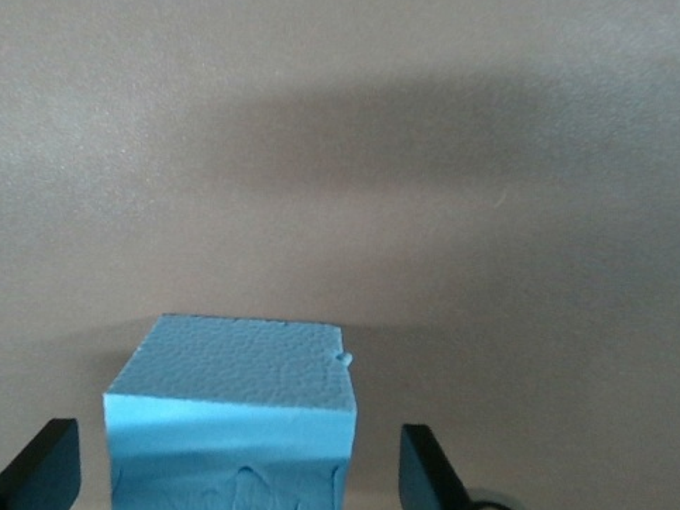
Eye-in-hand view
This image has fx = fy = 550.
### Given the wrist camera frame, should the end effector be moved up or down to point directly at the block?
Up.

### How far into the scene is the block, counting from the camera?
~4.6 inches.

